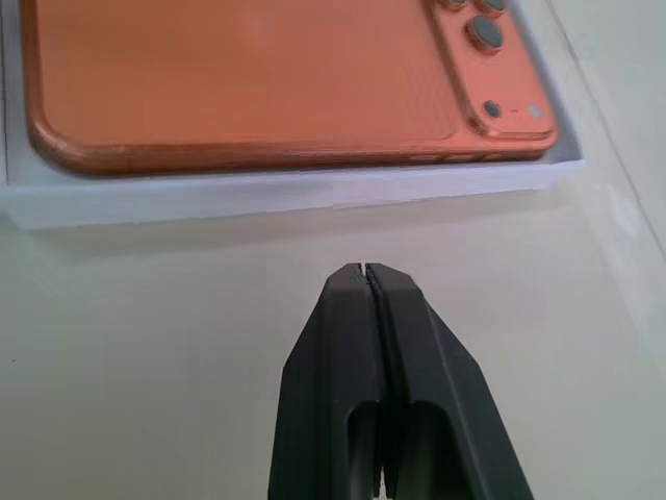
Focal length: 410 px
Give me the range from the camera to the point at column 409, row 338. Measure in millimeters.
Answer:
Around 66 millimetres.
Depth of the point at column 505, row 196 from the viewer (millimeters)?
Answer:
Around 176 millimetres.
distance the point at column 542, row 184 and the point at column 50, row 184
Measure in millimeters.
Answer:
Around 186 millimetres.
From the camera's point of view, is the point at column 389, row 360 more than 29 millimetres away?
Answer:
Yep.
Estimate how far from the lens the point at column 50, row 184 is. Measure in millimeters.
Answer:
Around 100 millimetres.
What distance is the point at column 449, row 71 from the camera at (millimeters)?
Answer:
Around 162 millimetres.
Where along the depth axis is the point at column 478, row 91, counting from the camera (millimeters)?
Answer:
Around 163 millimetres.
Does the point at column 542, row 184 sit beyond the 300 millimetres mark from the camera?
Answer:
Nope.
